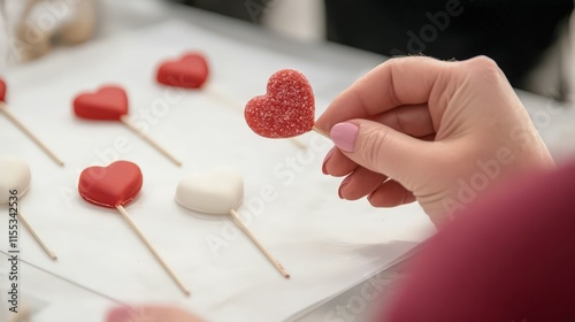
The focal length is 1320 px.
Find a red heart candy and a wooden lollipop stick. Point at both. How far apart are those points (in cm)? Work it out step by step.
Red heart candy: pixel (283, 107), depth: about 64.6 cm
Wooden lollipop stick: pixel (152, 250), depth: about 66.4 cm
Gap in the image plane: about 9.7 cm
Depth gap = 66.4 - 64.6 = 1.8 cm
Straight-line distance = sqrt(gap in the image plane^2 + depth gap^2) = sqrt(9.7^2 + 1.8^2) = 9.9 cm
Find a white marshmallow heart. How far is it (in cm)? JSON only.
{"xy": [212, 191], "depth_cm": 69.6}
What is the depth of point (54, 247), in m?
0.666
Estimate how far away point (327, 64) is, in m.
0.865
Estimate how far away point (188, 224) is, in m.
0.688
